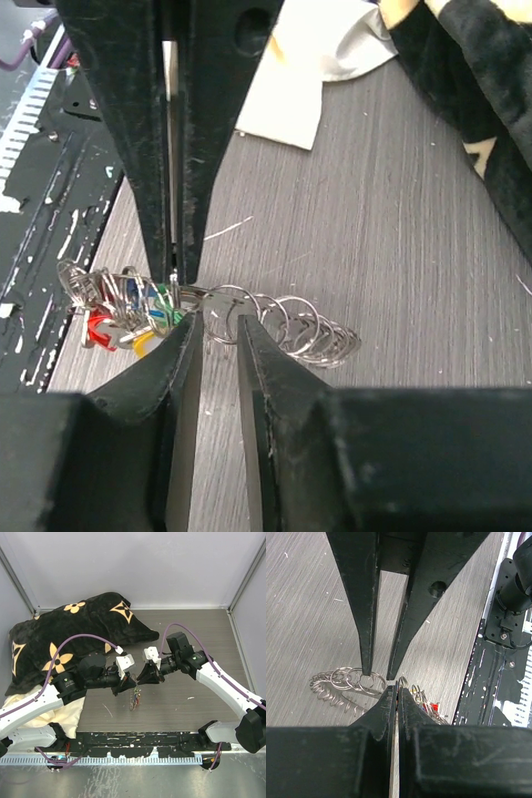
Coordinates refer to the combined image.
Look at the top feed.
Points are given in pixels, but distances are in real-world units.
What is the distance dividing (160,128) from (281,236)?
0.984 feet

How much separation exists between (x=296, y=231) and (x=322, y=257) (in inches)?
1.32

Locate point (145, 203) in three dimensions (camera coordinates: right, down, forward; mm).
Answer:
(-32, -17, 115)

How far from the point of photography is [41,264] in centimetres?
36.4

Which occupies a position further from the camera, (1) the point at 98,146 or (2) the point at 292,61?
(2) the point at 292,61

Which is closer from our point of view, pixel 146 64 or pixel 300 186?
pixel 146 64

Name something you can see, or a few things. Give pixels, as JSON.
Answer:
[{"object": "keys", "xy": [126, 322]}]

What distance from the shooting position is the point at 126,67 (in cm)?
8.6

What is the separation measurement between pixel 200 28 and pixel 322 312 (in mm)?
307

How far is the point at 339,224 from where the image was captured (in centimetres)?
40.6

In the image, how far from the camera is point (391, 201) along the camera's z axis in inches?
16.55

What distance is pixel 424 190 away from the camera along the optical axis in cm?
42.9

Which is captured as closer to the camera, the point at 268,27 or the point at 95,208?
the point at 268,27

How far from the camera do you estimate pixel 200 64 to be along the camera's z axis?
0.09 m

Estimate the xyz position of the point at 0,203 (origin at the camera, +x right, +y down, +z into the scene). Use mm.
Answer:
(-245, -58, 380)

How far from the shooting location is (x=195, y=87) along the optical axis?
93 mm

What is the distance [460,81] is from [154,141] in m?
0.38

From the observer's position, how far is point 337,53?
0.44 meters
